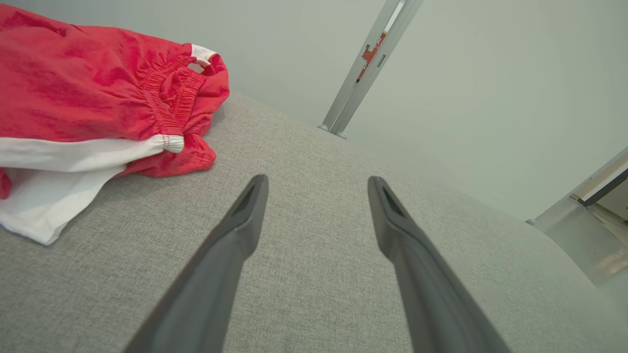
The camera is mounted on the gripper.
| camera depth of the spot at (391, 228) (mm) | 81 |
| the spot at (295, 132) depth from viewpoint (mm) | 394 |
| the spot at (201, 217) depth estimate (mm) | 208 |
| lens-to-spot at (200, 126) distance (mm) | 264 |
